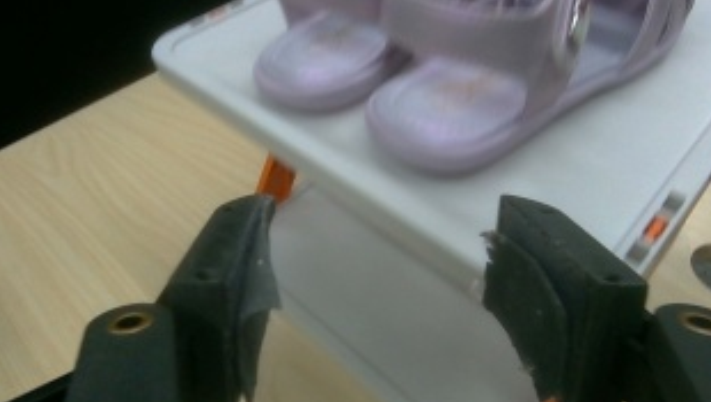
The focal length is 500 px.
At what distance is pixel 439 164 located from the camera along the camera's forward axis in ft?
0.580

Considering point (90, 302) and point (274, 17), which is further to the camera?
point (90, 302)

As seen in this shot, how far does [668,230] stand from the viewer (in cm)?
15.8

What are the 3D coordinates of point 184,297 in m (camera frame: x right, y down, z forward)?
(-0.024, 0.014, 0.070)

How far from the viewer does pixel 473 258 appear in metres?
0.149

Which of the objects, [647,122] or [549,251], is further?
[647,122]

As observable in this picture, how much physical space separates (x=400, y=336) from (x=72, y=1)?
22.88 inches

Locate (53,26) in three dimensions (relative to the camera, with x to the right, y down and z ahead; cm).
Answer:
(-37.1, -21.5, 59.4)

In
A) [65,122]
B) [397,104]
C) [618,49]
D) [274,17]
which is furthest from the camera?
[65,122]

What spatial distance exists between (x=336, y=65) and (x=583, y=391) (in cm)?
16.7

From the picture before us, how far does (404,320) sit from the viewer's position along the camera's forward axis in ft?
1.052

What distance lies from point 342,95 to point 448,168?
0.057 metres

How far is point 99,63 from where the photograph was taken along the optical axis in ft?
2.121

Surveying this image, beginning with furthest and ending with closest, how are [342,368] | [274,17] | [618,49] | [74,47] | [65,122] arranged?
1. [74,47]
2. [65,122]
3. [342,368]
4. [274,17]
5. [618,49]

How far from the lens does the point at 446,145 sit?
0.582 feet

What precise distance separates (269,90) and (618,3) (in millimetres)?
155

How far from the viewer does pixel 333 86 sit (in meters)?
0.203

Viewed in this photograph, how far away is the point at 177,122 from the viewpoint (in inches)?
19.01

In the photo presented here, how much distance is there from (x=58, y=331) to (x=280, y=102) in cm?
25.4

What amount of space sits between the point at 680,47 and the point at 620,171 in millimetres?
100

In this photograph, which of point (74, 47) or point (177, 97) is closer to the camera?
point (177, 97)

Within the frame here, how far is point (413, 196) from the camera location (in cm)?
17.2

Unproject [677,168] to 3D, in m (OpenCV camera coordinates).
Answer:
(0.111, -0.011, 0.176)
